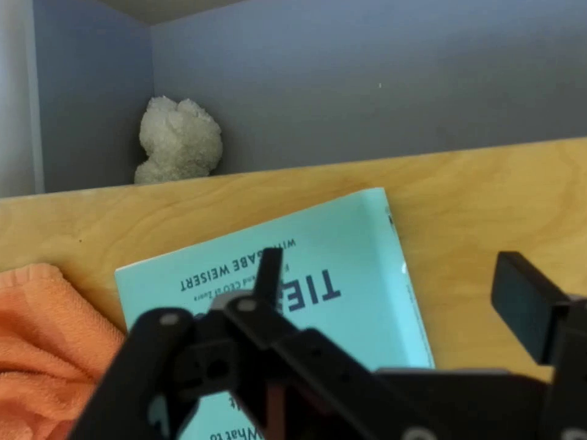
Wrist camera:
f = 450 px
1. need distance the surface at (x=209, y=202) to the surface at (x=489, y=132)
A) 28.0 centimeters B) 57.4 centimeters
A)
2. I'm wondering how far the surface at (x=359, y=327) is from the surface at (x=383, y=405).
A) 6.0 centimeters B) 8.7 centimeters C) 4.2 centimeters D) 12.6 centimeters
D)
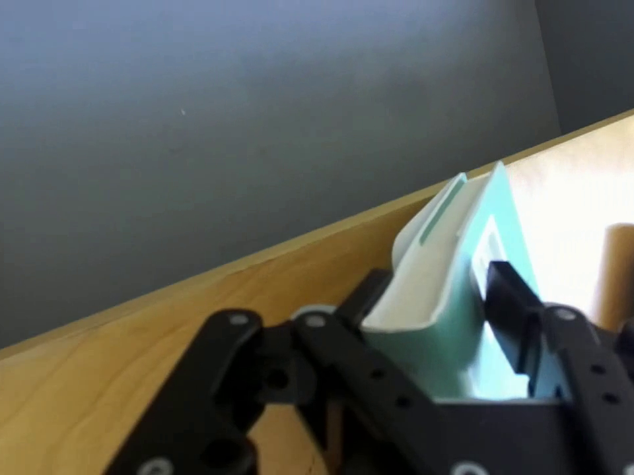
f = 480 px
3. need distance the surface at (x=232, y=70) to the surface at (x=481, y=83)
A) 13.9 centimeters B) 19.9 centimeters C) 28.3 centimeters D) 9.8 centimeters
C)
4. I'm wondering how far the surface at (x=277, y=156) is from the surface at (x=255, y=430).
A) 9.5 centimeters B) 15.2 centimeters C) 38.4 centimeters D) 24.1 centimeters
C)
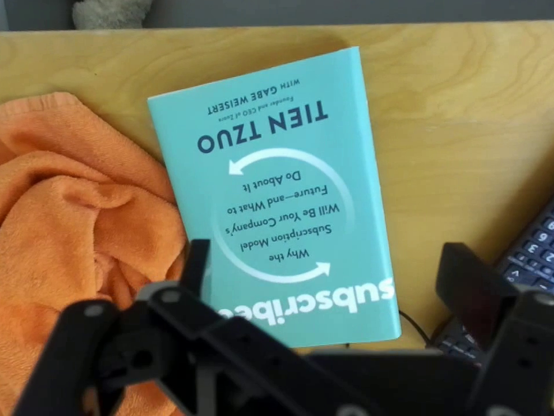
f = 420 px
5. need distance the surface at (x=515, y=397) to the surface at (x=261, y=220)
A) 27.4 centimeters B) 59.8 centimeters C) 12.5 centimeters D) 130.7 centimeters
A)
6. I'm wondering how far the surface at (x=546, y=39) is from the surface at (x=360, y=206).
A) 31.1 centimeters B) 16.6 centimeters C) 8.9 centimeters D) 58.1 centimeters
B)
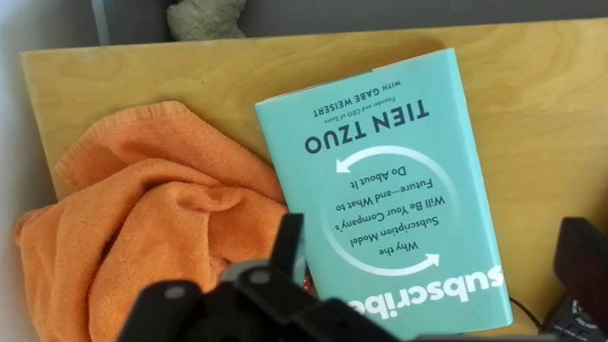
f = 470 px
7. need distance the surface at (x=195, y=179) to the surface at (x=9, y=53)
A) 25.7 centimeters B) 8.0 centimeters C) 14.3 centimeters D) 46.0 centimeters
A)
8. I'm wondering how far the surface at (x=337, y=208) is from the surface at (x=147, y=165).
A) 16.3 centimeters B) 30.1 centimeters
A)
